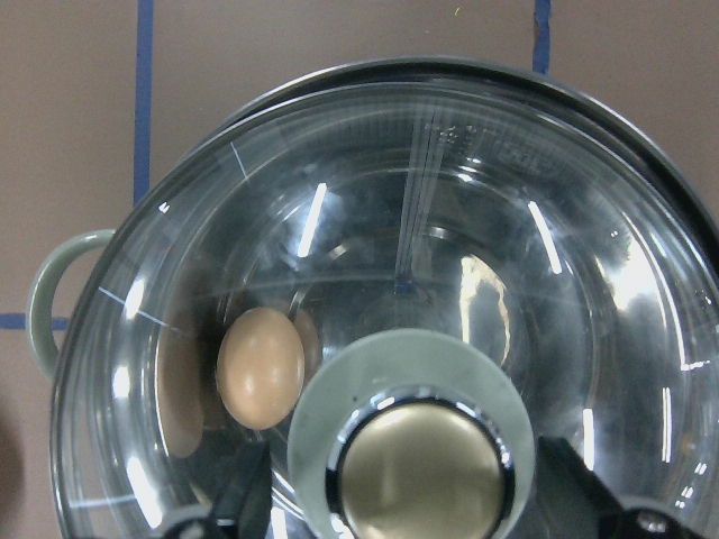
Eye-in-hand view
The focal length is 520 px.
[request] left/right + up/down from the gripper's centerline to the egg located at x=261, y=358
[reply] About 5.9 cm left and 0.6 cm up.
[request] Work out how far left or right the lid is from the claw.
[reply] Roughly 3.8 cm right for the lid.
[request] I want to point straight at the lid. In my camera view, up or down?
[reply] Up, toward the lid.
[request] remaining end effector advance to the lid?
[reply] Estimated 10.7 cm.
